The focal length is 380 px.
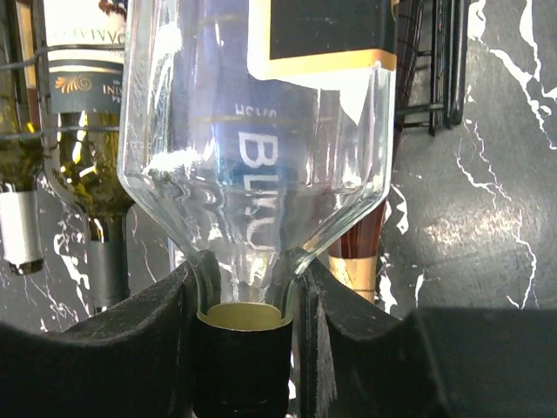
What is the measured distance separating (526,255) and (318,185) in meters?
0.212

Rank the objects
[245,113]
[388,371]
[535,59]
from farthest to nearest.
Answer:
[535,59]
[245,113]
[388,371]

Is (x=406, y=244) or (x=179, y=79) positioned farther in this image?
(x=406, y=244)

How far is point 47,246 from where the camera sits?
0.369m

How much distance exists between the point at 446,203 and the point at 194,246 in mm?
202

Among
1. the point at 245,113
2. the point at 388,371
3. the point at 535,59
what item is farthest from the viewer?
the point at 535,59

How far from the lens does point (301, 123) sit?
9.9cm

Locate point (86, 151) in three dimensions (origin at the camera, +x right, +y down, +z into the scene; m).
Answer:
(-0.125, -0.037, 0.243)

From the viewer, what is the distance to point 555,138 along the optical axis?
0.231 meters

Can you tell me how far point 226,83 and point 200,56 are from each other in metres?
0.010

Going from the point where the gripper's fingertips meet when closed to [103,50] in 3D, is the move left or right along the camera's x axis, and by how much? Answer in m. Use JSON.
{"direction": "left", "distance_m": 0.100}

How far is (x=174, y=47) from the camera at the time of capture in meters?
0.101

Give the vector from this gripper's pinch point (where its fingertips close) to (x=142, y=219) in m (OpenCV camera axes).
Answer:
(-0.110, -0.010, 0.181)

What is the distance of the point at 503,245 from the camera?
0.817 ft

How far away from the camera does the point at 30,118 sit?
27.9cm

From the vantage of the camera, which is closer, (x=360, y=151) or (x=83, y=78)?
(x=360, y=151)

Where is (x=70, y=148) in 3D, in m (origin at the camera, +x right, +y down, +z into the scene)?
(-0.136, -0.039, 0.243)

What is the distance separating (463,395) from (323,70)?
8.5 cm

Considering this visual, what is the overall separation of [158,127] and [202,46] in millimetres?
24

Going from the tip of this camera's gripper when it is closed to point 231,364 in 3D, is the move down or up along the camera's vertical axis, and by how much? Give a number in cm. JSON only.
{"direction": "down", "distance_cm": 2.3}

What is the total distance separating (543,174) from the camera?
0.236 metres

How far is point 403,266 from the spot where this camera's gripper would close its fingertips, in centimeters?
15.8

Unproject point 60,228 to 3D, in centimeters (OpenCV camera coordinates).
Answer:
(-21.2, 1.9, 36.0)

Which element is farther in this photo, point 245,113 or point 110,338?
point 245,113

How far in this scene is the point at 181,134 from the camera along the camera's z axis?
10.0 cm

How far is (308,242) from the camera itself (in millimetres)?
108

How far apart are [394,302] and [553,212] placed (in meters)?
0.117
